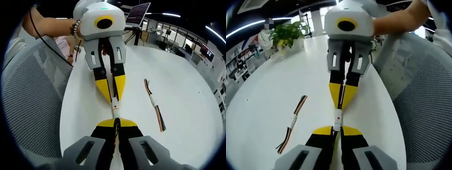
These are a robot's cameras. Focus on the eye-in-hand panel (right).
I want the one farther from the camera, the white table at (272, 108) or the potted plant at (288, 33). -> The potted plant.
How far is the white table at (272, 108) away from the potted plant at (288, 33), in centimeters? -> Around 60.2 cm, point to point.
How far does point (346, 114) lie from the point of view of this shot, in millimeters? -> Somewhere near 157 mm.
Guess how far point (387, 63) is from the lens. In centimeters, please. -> Its depth is about 25.2 cm.
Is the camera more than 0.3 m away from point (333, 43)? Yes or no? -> No.
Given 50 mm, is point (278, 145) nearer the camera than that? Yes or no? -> No.
